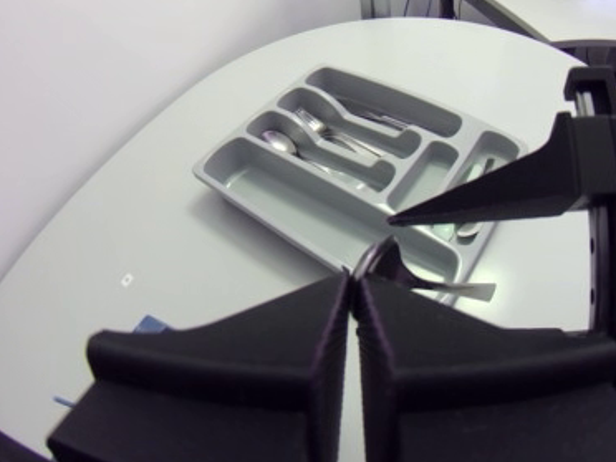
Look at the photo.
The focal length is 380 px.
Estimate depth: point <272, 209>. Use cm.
49.0 centimeters
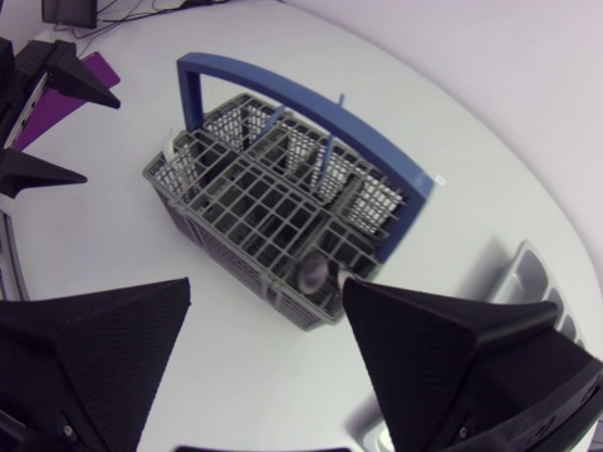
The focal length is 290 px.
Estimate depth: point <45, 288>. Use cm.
26.9 centimeters
